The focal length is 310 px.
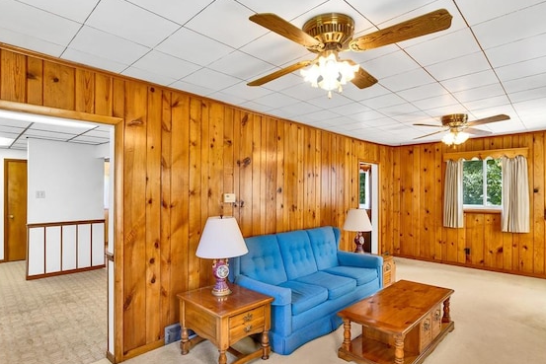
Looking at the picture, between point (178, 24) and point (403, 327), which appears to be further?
point (403, 327)

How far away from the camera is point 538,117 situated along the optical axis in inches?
163

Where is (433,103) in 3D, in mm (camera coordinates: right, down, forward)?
(1815, -888, 3498)

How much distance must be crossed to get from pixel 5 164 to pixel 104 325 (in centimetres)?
533

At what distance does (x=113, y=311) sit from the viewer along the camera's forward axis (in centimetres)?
270

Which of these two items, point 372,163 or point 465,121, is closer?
point 465,121

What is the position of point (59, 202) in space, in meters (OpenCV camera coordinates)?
(-3.83, 0.38, 5.72)

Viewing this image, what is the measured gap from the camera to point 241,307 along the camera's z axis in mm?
2505

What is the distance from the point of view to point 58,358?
2.72m

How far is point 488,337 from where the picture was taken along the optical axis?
117 inches

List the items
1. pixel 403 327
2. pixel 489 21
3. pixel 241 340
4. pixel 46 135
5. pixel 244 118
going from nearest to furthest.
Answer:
1. pixel 489 21
2. pixel 403 327
3. pixel 241 340
4. pixel 244 118
5. pixel 46 135

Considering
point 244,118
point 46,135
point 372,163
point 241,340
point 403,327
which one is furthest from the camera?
point 372,163

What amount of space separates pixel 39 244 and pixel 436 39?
637 centimetres

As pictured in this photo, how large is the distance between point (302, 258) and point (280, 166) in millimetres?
1270

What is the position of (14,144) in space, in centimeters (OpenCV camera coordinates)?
(-490, -70, 609)

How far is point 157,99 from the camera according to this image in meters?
3.00

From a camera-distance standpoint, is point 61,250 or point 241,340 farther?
point 61,250

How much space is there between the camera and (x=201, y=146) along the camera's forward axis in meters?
3.33

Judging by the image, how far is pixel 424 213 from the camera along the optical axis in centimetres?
637

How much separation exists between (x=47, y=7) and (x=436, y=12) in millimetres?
1979

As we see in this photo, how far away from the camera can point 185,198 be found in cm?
316

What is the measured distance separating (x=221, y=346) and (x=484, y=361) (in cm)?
221

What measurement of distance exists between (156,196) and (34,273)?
396 cm
